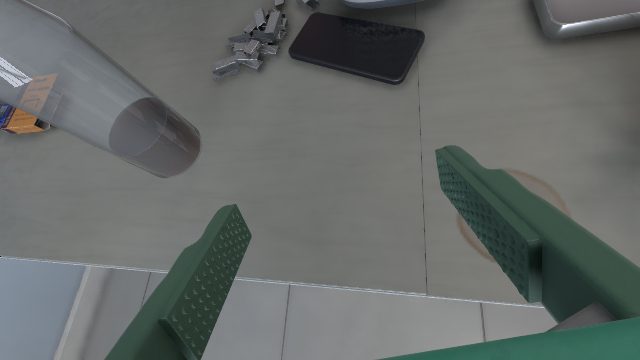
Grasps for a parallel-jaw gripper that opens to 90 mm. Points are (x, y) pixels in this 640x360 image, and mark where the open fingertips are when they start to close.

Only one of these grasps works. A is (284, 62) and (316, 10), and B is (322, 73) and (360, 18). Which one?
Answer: B

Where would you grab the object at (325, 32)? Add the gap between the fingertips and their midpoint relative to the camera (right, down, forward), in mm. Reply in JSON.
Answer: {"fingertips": [[334, 77], [369, 19]], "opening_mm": 90, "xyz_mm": [38, -156, 337]}

